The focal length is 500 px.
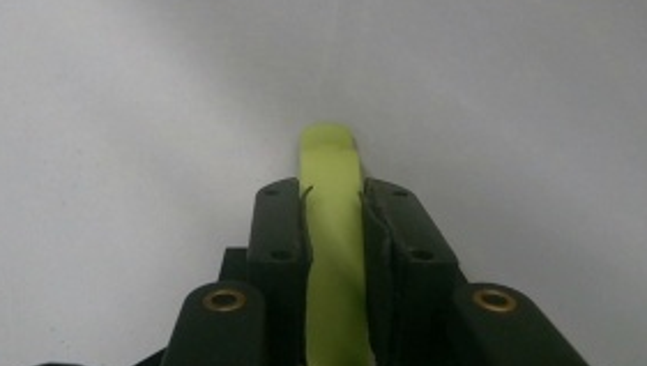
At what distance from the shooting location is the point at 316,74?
0.457 feet

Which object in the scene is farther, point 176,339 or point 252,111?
point 252,111

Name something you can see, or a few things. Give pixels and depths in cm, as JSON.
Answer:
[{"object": "narrow yellow-green strip", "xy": [335, 270], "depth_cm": 8.8}, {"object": "white worktop", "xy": [35, 84], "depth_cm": 13.6}]

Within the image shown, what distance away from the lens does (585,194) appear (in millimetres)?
121

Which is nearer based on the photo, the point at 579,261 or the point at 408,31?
the point at 579,261

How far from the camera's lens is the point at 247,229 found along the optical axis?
0.113 metres

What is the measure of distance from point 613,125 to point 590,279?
0.044 metres

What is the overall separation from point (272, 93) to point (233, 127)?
1.5 centimetres

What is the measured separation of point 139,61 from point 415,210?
0.095m

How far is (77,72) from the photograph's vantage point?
138mm

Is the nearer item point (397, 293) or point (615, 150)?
point (397, 293)

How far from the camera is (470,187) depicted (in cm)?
12.2

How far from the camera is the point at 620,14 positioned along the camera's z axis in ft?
0.500

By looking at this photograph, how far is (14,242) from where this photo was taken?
0.364 ft

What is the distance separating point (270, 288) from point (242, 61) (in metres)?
0.085

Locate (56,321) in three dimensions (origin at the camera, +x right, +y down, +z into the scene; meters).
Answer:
(-0.057, 0.030, 0.102)

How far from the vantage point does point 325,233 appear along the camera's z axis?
9.1 cm

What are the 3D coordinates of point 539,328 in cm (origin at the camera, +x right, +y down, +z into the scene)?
(2.8, 1.9, 6.6)
